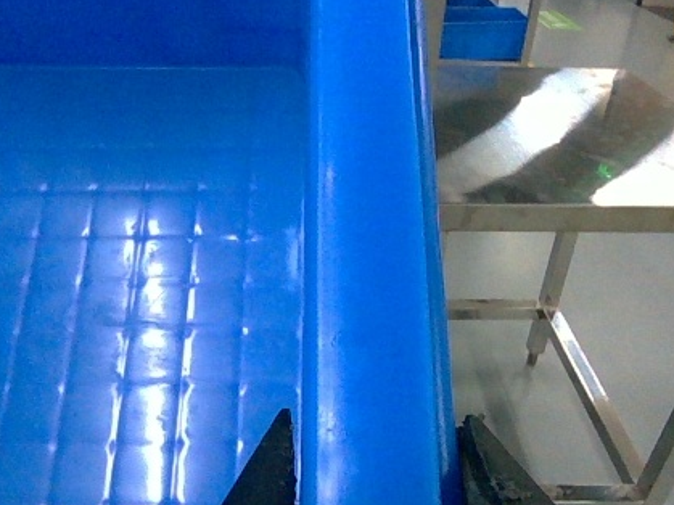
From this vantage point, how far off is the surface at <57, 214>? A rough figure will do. I'd say 26 centimetres.
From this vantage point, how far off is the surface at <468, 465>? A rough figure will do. I'd say 8 centimetres.
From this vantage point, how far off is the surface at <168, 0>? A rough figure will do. I'd say 26 centimetres.
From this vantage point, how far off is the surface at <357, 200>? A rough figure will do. I'd say 9 centimetres.
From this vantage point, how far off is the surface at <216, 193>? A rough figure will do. I'd say 26 centimetres.
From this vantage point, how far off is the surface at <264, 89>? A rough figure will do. I'd say 29 centimetres.
